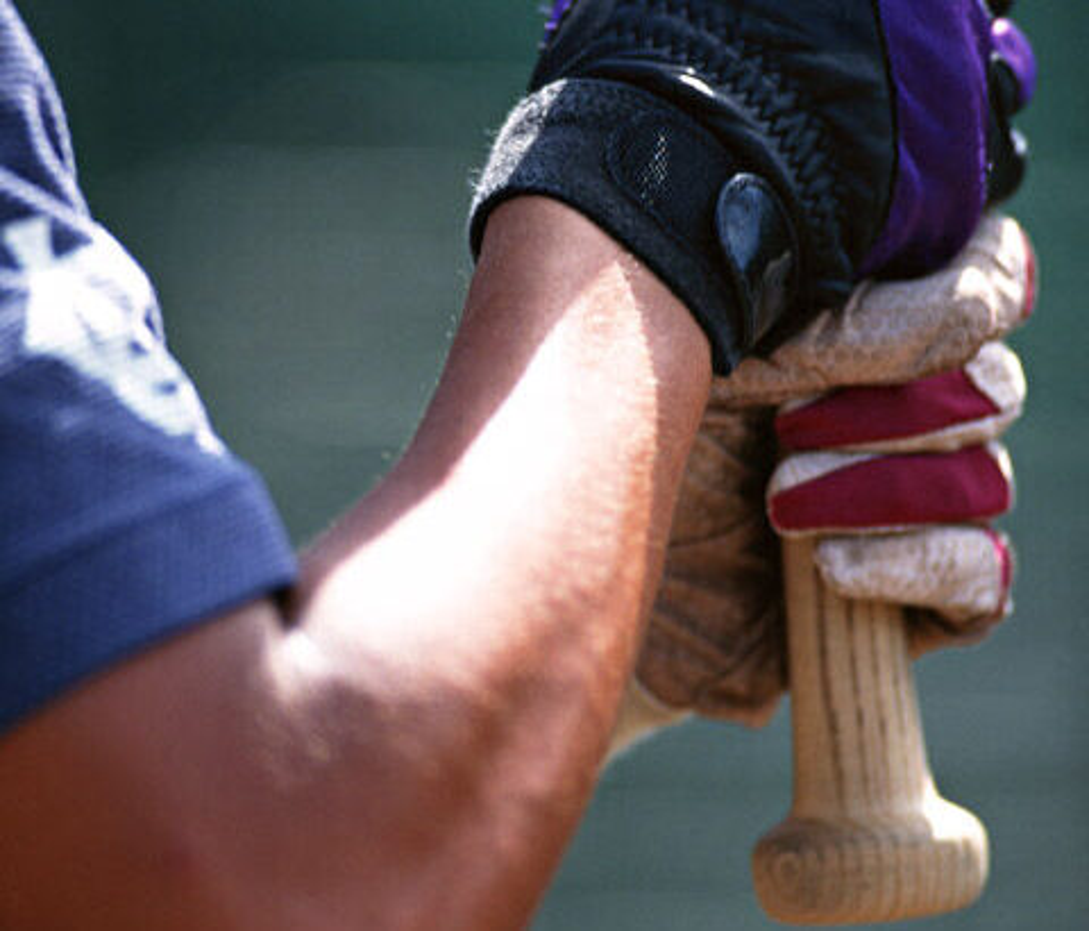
Q1. how far away is the black wristband near (654, 200) from the camera in this shot
A1. 415mm.

Q2. Taking depth into account, what's the distance between the black wristband near (654, 200) and the batting glove near (845, 484)?
A2. 114mm.

Q3. Which one's nearer, the spot at (711, 457) or the spot at (536, 800)?
A3. The spot at (536, 800).

